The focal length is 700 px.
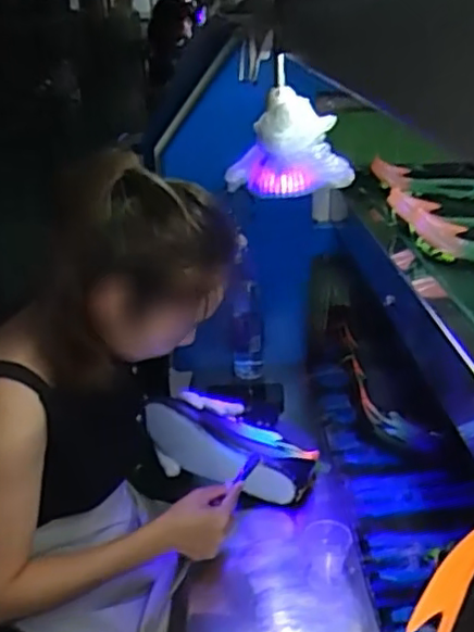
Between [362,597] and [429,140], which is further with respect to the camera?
[429,140]

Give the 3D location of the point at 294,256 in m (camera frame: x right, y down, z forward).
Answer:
(0.125, -0.128, 1.512)

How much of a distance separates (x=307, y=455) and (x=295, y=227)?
0.527 meters

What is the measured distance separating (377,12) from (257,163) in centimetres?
28.9

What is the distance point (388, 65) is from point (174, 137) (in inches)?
19.01

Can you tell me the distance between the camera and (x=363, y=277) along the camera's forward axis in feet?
4.889

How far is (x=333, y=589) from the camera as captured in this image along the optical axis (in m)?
0.923

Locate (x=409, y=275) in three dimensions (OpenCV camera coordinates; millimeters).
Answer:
(248, -59, 989)

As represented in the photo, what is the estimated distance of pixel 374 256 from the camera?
4.743 feet

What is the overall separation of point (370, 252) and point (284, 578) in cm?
73.5

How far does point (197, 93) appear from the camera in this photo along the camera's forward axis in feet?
4.317

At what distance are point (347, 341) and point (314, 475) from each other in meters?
0.459

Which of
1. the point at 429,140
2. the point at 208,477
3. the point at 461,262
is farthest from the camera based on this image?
the point at 429,140

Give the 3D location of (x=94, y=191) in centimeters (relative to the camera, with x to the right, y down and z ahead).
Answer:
(-16.8, -14.6, 83.9)

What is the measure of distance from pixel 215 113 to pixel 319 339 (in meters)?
0.573

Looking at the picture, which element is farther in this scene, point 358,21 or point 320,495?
point 320,495

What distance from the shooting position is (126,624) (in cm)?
103.3

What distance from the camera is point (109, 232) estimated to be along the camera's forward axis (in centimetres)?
85.7

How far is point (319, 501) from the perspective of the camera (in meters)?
1.126

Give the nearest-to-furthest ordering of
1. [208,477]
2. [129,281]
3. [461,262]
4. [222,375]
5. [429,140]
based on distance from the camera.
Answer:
[129,281] < [461,262] < [208,477] < [429,140] < [222,375]

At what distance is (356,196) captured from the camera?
1378 mm

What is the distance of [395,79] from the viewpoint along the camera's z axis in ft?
3.757

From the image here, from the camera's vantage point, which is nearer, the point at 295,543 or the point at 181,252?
the point at 181,252
